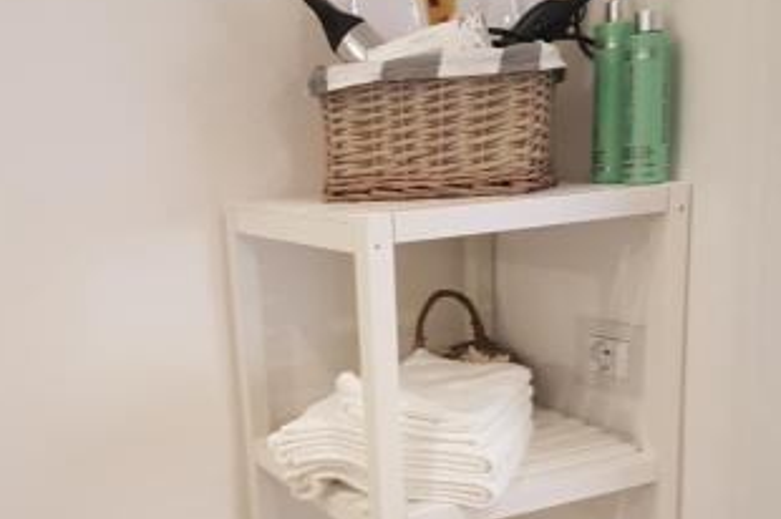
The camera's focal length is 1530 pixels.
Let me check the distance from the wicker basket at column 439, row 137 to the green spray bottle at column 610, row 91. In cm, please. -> Approx. 20.4 centimeters
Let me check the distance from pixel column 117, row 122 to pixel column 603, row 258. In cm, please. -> Approx. 60.2 centimeters
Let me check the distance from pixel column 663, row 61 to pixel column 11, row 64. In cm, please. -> Approx. 73.0 centimeters
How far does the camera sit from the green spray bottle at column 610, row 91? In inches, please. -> Approx. 66.5 inches
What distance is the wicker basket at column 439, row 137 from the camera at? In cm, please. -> Approx. 165.2 centimeters
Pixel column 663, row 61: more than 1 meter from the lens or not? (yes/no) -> Yes
